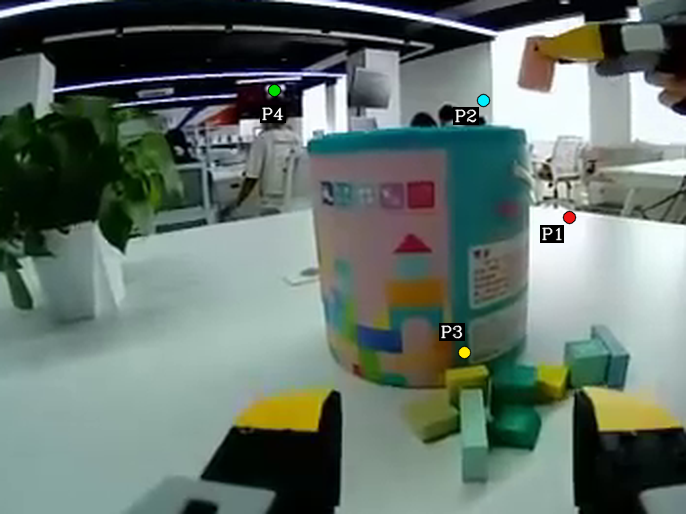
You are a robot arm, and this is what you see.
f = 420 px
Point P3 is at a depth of 1.0 ft.
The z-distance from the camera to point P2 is 18.0 ft.
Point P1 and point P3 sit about 2.4 ft from each other.
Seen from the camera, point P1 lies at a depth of 2.9 ft.
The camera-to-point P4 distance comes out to 11.5 ft.
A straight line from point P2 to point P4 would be 11.2 ft long.
